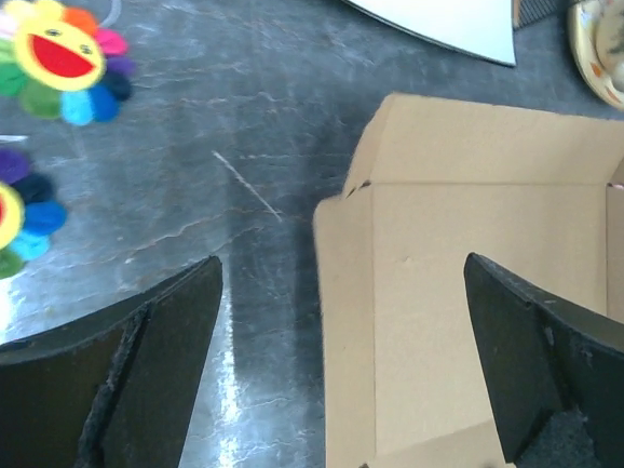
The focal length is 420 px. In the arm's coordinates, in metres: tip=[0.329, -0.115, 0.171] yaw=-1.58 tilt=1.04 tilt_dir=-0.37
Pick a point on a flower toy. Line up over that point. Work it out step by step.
Flower toy: pixel (66, 67)
Where the gripper would land: (225, 250)
Offset right in the image ≈ -0.093 m
Offset up in the image ≈ 0.100 m
Image right, in the arm's axes = (cos(yaw), sin(yaw)) = (cos(-1.58), sin(-1.58)) = (-0.009, -1.000)
Image up, in the arm's axes = (-sin(yaw), cos(yaw)) = (1.000, -0.009)
Move = offset right · image right + offset up · image up = -0.093 · (-0.009, -1.000) + 0.100 · (1.000, -0.009) = (0.101, 0.092) m
New position = tip + move = (0.329, -0.115) + (0.101, 0.092) = (0.430, -0.023) m
Length of the move = √(0.101² + 0.092²) = 0.137 m
Lined up to begin with (within 0.02 m)? 0.137 ≥ 0.02, so no
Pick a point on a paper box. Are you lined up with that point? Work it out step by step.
Paper box: pixel (565, 198)
Where the gripper would land: (225, 250)
Offset right in the image ≈ 0.271 m
Offset up in the image ≈ 0.040 m
Image right, in the arm's axes = (cos(yaw), sin(yaw)) = (cos(-1.58), sin(-1.58)) = (-0.009, -1.000)
Image up, in the arm's axes = (-sin(yaw), cos(yaw)) = (1.000, -0.009)
Move = offset right · image right + offset up · image up = 0.271 · (-0.009, -1.000) + 0.040 · (1.000, -0.009) = (0.038, -0.271) m
New position = tip + move = (0.329, -0.115) + (0.038, -0.271) = (0.367, -0.386) m
Length of the move = √(0.038² + (-0.271)²) = 0.274 m
Lined up (within 0.02 m)? 0.274 ≥ 0.02, so no
